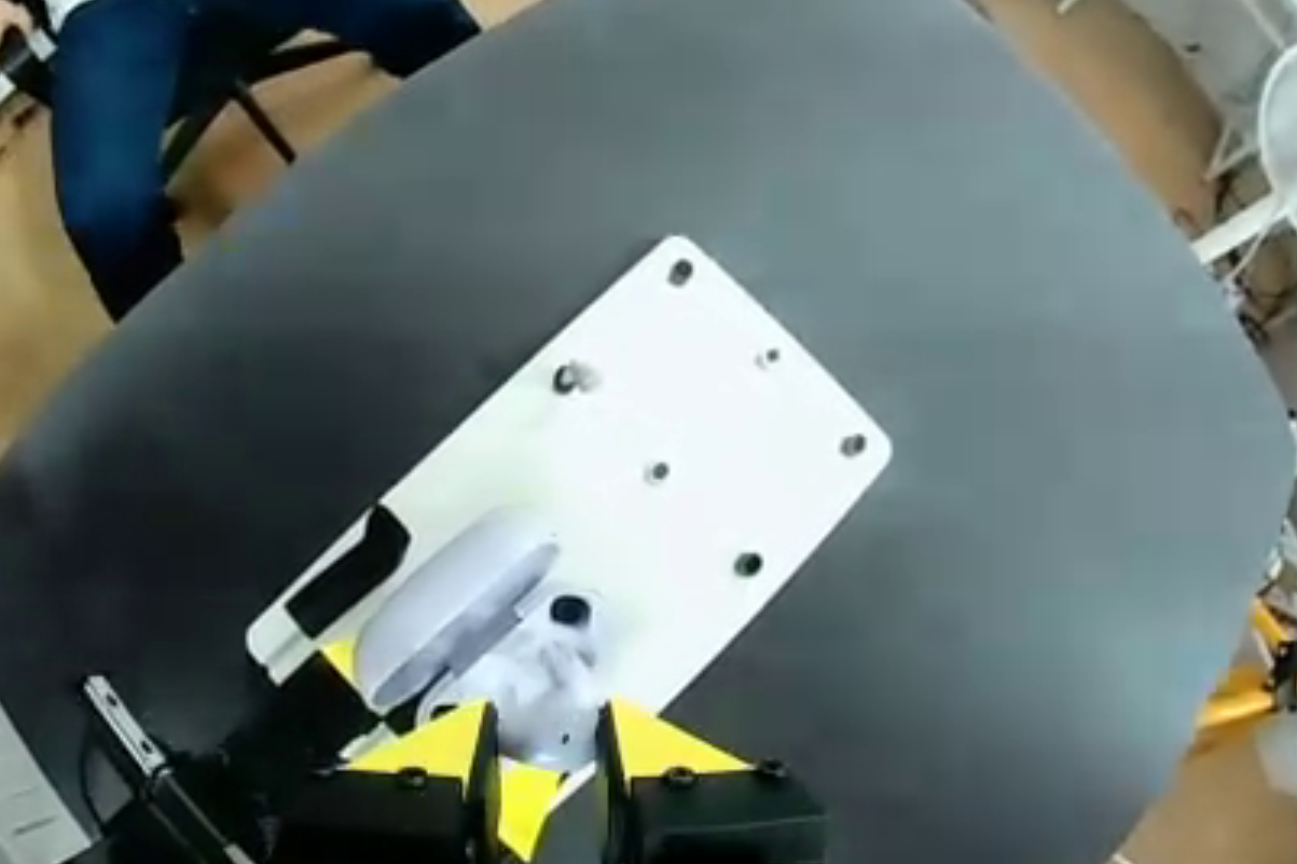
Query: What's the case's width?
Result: ~0.021 meters
